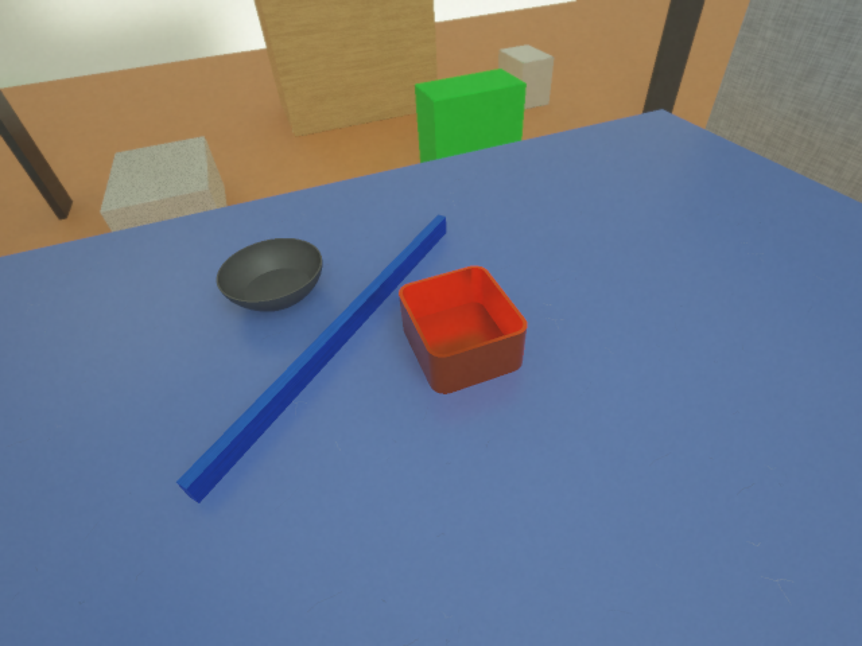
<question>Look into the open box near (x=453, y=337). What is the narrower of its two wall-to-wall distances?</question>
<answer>6.1 centimeters</answer>
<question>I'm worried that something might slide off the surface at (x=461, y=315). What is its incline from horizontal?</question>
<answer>0 deg</answer>
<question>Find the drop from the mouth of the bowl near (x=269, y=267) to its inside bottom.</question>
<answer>2.1 centimeters</answer>
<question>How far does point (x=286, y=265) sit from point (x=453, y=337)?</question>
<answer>16.2 centimeters</answer>
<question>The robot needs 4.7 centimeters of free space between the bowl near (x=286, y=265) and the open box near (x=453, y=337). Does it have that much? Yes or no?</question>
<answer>yes</answer>
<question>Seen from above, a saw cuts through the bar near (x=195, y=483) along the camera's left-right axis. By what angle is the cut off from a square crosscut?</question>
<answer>32 deg</answer>
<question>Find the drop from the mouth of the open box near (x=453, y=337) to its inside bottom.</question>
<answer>3.3 centimeters</answer>
